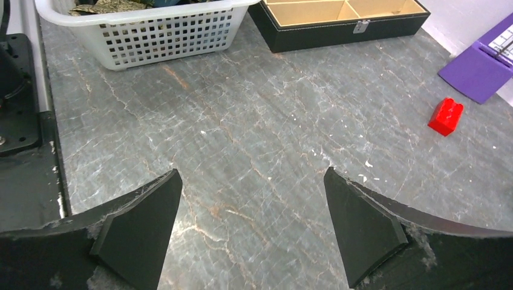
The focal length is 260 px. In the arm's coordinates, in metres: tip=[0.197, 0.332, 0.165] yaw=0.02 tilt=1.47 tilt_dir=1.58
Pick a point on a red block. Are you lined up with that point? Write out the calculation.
Red block: at (447, 113)
Going straight down, the gripper lands at: (229, 240)
Gap right in the image: about 0.329 m
Gap up in the image: about 0.200 m
Image right, in the arm's axes = (cos(yaw), sin(yaw)) = (cos(0.02), sin(0.02)) = (1.000, 0.020)
Image up, in the arm's axes = (-sin(yaw), cos(yaw)) = (-0.020, 1.000)
Move = gap right * image right + gap up * image up = 0.329 * (1.000, 0.020) + 0.200 * (-0.020, 1.000) = (0.325, 0.207) m
New position = tip + move = (0.197, 0.332) + (0.325, 0.207) = (0.522, 0.539) m
Distance to move = sqrt(0.325^2 + 0.207^2) = 0.385 m
Lined up (within 0.02 m)? 0.385 >= 0.02, so no
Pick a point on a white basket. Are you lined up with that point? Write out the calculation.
White basket: at (132, 38)
Going straight down, the gripper lands at: (229, 240)
Gap right in the image: about -0.139 m
Gap up in the image: about 0.220 m
Image right, in the arm's axes = (cos(yaw), sin(yaw)) = (cos(0.02), sin(0.02)) = (1.000, 0.020)
Image up, in the arm's axes = (-sin(yaw), cos(yaw)) = (-0.020, 1.000)
Move = gap right * image right + gap up * image up = -0.139 * (1.000, 0.020) + 0.220 * (-0.020, 1.000) = (-0.143, 0.217) m
New position = tip + move = (0.197, 0.332) + (-0.143, 0.217) = (0.054, 0.549) m
Distance to move = sqrt((-0.143)^2 + 0.217^2) = 0.260 m
Lined up (within 0.02 m)? 0.260 >= 0.02, so no
